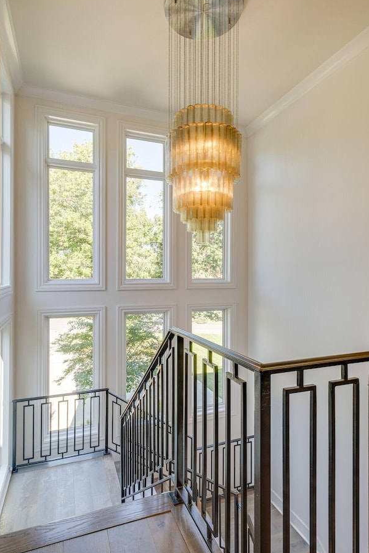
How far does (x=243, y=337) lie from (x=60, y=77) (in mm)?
4446

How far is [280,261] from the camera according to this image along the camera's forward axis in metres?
4.38

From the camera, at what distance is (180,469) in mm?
1789

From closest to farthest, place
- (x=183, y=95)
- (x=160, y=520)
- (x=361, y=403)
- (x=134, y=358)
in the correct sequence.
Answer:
(x=160, y=520)
(x=361, y=403)
(x=183, y=95)
(x=134, y=358)

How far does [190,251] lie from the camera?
4957mm

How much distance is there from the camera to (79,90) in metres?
4.08

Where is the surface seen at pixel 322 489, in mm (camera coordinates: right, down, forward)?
(1488, 2295, 3366)

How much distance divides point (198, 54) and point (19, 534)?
4.13 m

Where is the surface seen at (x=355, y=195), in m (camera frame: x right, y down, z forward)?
(1.74, -0.83, 3.19)

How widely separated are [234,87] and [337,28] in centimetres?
124

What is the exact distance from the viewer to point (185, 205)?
2.56 m

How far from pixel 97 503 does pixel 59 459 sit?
1.11 meters

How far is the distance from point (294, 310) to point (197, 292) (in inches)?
60.9

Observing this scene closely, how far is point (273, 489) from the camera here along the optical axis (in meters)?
4.23

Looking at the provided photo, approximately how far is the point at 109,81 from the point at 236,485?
6070 millimetres

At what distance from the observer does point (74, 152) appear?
14.5 ft

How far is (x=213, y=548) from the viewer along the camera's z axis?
138 centimetres

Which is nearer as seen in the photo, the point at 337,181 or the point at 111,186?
the point at 337,181

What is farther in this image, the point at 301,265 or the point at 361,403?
the point at 301,265

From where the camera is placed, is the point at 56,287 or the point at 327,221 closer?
the point at 327,221

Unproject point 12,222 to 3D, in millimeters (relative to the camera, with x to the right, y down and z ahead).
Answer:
(-2105, -666, 3810)

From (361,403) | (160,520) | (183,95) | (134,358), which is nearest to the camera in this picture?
(160,520)

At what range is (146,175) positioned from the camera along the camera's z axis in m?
4.75
